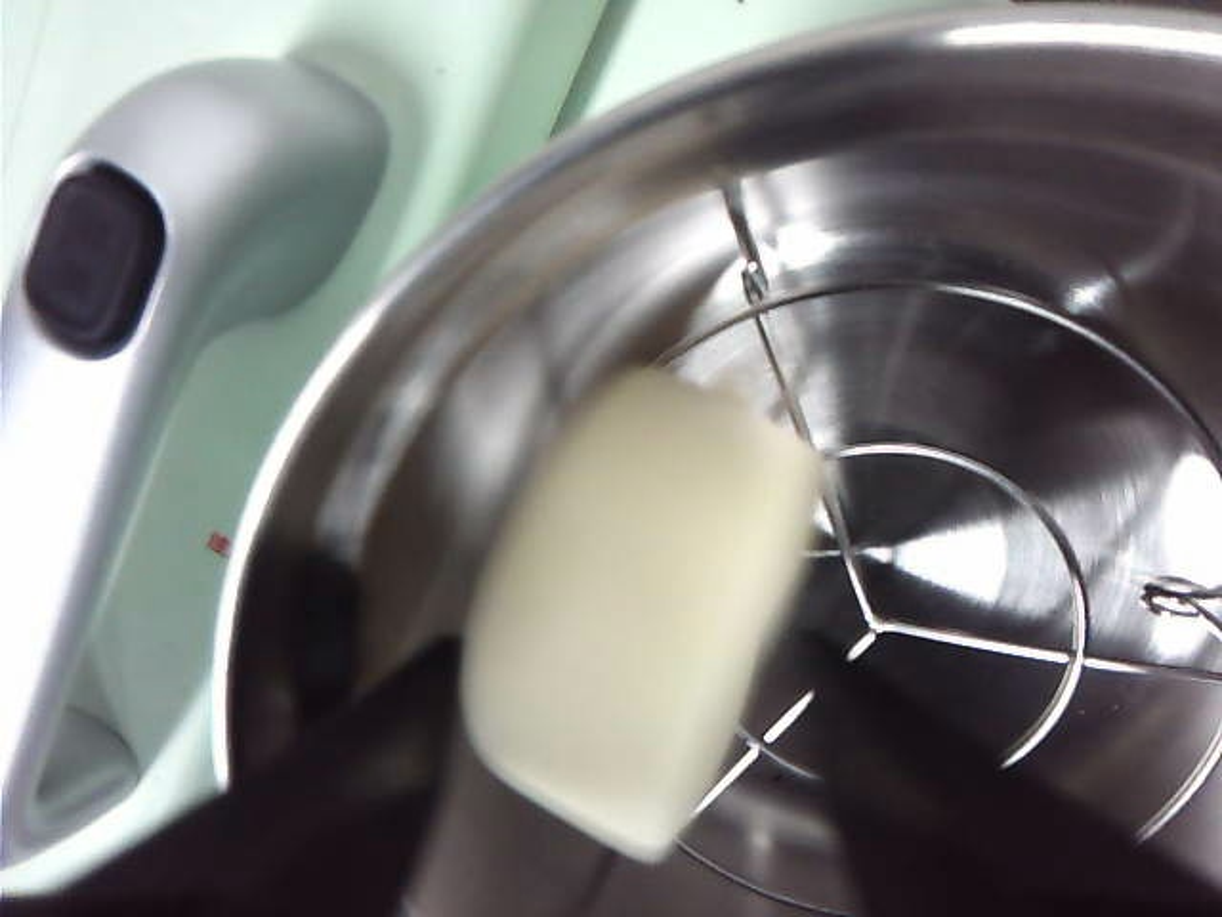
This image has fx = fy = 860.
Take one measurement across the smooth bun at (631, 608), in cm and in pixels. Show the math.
True size ≈ 6.0 cm
Edges: (539, 806), (732, 392)
Apparent size = √((732 − 539)² + (806 − 392)²) = 457 px
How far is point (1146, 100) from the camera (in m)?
0.084
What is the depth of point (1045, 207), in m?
0.116
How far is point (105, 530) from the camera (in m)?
0.118
